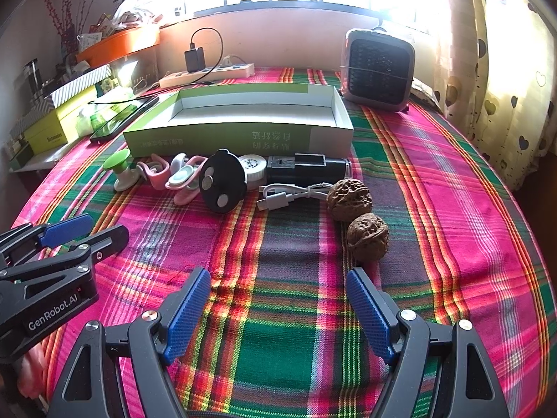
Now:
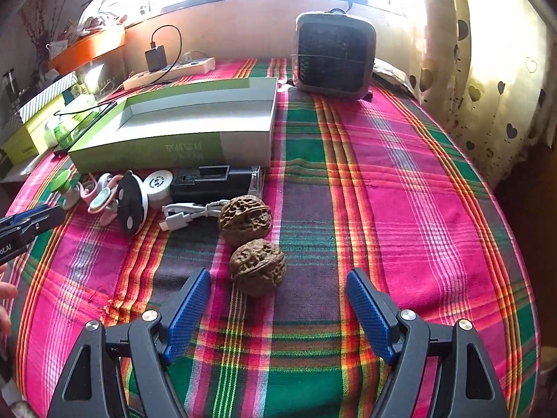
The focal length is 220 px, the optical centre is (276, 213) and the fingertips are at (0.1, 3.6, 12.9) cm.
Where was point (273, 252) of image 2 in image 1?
[383, 223]
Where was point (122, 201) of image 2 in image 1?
[211, 179]
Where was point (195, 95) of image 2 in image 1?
[253, 95]
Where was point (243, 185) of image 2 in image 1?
[336, 173]
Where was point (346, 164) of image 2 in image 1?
[404, 164]
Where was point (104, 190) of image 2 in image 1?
[185, 168]
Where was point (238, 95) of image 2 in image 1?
[297, 99]
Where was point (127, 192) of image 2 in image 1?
[218, 171]
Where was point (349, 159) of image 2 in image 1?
[405, 161]
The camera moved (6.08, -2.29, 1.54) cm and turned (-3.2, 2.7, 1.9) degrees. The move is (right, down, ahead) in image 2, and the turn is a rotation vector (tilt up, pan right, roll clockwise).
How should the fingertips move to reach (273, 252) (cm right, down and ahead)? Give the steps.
In image 1: (383, 223)
Lens distortion: too large to triangulate
Depth by eye ≈ 11.0 cm
Right of the camera = (x - centre x) × depth / focal length = (273 - 276) × 11.0 / 220 = -0.1 cm
Down from the camera = (y - centre y) × depth / focal length = (252 - 213) × 11.0 / 220 = 1.9 cm
Offset = (right, down, depth) - fingertips = (-0.1, 1.9, 11.0) - (0.1, 3.6, 12.9) = (-0.2, -1.7, -1.9) cm
Would the fingertips close on that exact spot? no
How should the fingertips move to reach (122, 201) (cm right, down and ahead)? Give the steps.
In image 1: (211, 179)
Lens distortion: too large to triangulate
Depth by eye ≈ 13.8 cm
Right of the camera ≈ -11.8 cm
Down from the camera ≈ -1.0 cm
Offset = (right, down, depth) - fingertips = (-11.8, -1.0, 13.8) - (0.1, 3.6, 12.9) = (-11.9, -4.6, 0.9) cm
Would the fingertips close on that exact spot? no
